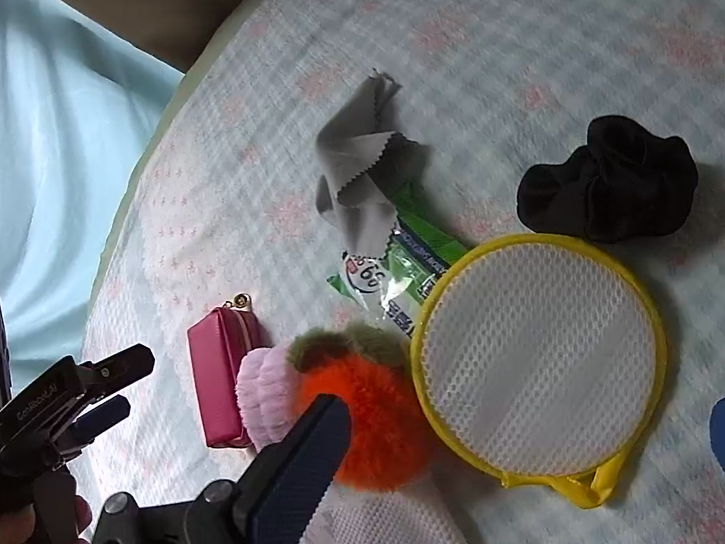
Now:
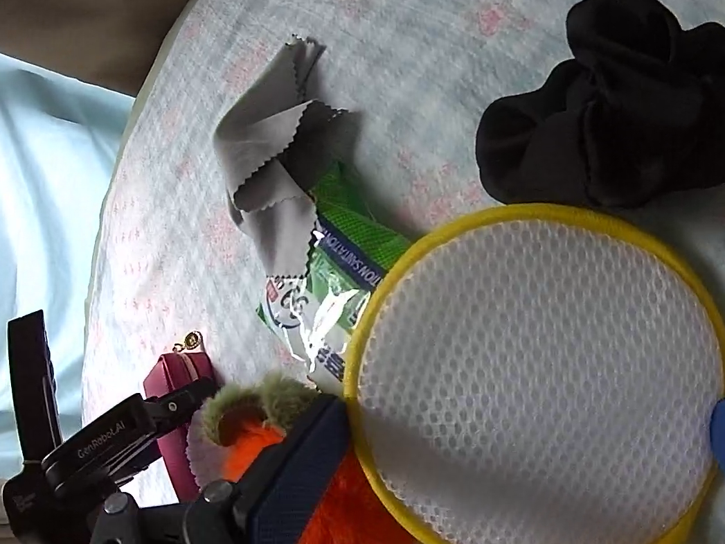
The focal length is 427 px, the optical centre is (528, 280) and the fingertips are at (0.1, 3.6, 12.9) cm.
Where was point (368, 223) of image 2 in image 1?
[433, 229]
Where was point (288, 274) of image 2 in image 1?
[368, 256]
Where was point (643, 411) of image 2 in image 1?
[599, 372]
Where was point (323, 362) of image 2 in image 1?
[392, 317]
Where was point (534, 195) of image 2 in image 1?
[552, 228]
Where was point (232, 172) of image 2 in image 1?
[334, 175]
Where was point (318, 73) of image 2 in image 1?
[393, 105]
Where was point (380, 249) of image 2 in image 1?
[442, 247]
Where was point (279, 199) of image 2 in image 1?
[368, 202]
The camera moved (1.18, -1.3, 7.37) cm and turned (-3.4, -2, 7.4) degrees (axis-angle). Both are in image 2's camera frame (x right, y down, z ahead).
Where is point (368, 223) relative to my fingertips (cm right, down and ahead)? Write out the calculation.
In image 1: (433, 229)
Lens distortion: too large to triangulate
Depth ~ 14.2 cm
Right of the camera ~ -5.6 cm
Down from the camera ~ -2.0 cm
From the fingertips = (right, down, depth) - fingertips = (-5.6, -2.0, 14.2) - (0.1, 3.6, 12.9) = (-5.7, -5.6, 1.3) cm
Between the fingers? no
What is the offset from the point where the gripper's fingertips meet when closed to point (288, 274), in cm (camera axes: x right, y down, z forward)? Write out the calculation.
In image 1: (368, 256)
Lens distortion: too large to triangulate
Depth ~ 14.0 cm
Right of the camera ~ -8.9 cm
Down from the camera ~ -0.2 cm
From the fingertips = (right, down, depth) - fingertips = (-8.9, -0.2, 14.0) - (0.1, 3.6, 12.9) = (-9.0, -3.8, 1.1) cm
Between the fingers? no
